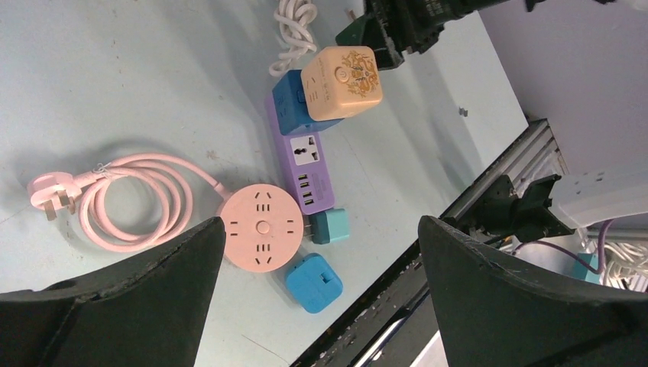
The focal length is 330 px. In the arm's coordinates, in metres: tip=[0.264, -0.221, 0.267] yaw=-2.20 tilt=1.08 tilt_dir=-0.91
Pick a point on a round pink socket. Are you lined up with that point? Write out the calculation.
Round pink socket: pixel (260, 213)
Where the gripper would land, going straight down: (218, 226)
Offset right in the image ≈ 0.041 m
Offset up in the image ≈ 0.014 m
Image right, in the arm's axes = (cos(yaw), sin(yaw)) = (cos(-2.20), sin(-2.20)) = (-0.589, -0.808)
Image up, in the arm's axes = (-sin(yaw), cos(yaw)) = (0.808, -0.589)
Move = offset right * image right + offset up * image up = 0.041 * (-0.589, -0.808) + 0.014 * (0.808, -0.589) = (-0.013, -0.041) m
Goal = tip + move = (0.264, -0.221) + (-0.013, -0.041) = (0.251, -0.262) m
Distance to move = sqrt((-0.013)^2 + (-0.041)^2) = 0.043 m
Lined up (within 0.02 m)? 0.043 >= 0.02, so no
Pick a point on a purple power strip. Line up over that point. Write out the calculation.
Purple power strip: pixel (300, 152)
Where the gripper would land, going straight down: (218, 226)
Offset right in the image ≈ 0.089 m
Offset up in the image ≈ 0.090 m
Image right, in the arm's axes = (cos(yaw), sin(yaw)) = (cos(-2.20), sin(-2.20)) = (-0.589, -0.808)
Image up, in the arm's axes = (-sin(yaw), cos(yaw)) = (0.808, -0.589)
Move = offset right * image right + offset up * image up = 0.089 * (-0.589, -0.808) + 0.090 * (0.808, -0.589) = (0.020, -0.125) m
Goal = tip + move = (0.264, -0.221) + (0.020, -0.125) = (0.284, -0.346) m
Distance to move = sqrt(0.020^2 + (-0.125)^2) = 0.127 m
Lined up before the move (within 0.02 m)? 0.127 >= 0.02, so no
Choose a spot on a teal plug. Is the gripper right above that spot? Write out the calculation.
Teal plug: pixel (329, 221)
Where the gripper would land, going straight down: (218, 226)
Offset right in the image ≈ 0.132 m
Offset up in the image ≈ 0.006 m
Image right, in the arm's axes = (cos(yaw), sin(yaw)) = (cos(-2.20), sin(-2.20)) = (-0.589, -0.808)
Image up, in the arm's axes = (-sin(yaw), cos(yaw)) = (0.808, -0.589)
Move = offset right * image right + offset up * image up = 0.132 * (-0.589, -0.808) + 0.006 * (0.808, -0.589) = (-0.073, -0.110) m
Goal = tip + move = (0.264, -0.221) + (-0.073, -0.110) = (0.191, -0.331) m
Distance to move = sqrt((-0.073)^2 + (-0.110)^2) = 0.132 m
Lined up (within 0.02 m)? 0.132 >= 0.02, so no
